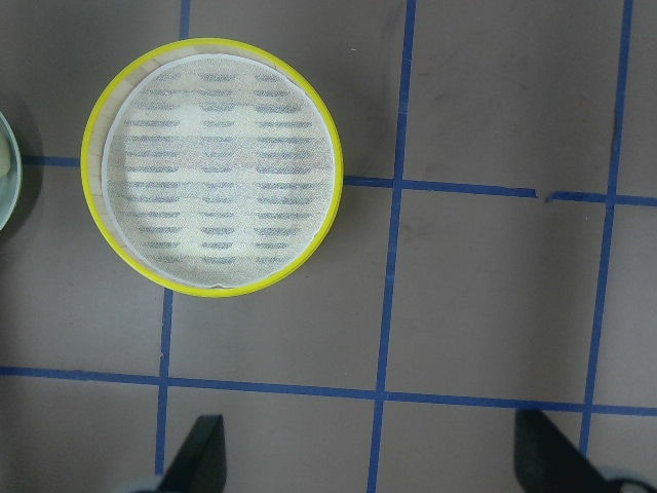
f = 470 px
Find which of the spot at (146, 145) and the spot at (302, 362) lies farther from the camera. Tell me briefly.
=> My answer is the spot at (302, 362).
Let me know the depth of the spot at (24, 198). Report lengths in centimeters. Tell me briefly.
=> Somewhere near 52.1 cm.
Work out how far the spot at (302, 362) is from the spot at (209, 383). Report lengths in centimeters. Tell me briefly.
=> Approximately 10.8 cm.
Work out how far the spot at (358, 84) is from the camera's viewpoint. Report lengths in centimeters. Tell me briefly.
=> Estimated at 51.7 cm.
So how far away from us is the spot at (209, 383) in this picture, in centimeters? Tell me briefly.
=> The depth is 53.7 cm.
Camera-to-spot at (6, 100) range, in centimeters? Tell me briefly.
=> Roughly 51.4 cm from the viewpoint.
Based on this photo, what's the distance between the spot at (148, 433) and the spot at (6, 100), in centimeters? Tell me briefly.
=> Around 40.2 cm, point to point.
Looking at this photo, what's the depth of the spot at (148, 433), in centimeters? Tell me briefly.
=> About 54.0 cm.
